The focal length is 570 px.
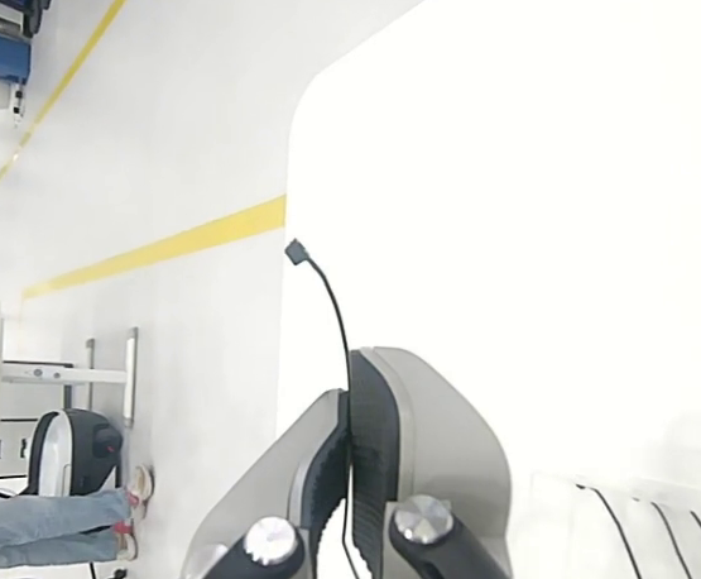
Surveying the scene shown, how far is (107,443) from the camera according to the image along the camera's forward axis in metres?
2.570

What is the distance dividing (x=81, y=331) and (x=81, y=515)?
139.5 centimetres

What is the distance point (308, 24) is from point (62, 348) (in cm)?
269.6

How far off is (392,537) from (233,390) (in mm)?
1904

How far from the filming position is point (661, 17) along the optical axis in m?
0.295

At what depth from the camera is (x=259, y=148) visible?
2014 millimetres

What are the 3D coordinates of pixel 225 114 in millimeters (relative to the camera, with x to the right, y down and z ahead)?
(-475, -630, 2261)

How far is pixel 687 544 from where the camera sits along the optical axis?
9.22 inches

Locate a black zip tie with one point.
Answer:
(299, 254)

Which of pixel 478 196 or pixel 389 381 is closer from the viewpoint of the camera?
pixel 389 381

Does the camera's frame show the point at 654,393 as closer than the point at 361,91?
Yes

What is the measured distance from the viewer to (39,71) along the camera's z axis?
476.6cm

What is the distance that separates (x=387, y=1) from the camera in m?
1.626

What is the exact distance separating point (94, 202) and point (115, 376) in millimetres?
1243

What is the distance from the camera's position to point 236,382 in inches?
75.17

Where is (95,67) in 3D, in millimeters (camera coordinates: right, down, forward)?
(-1545, -1285, 3659)

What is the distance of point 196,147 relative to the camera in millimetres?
2419

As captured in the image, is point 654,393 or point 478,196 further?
point 478,196
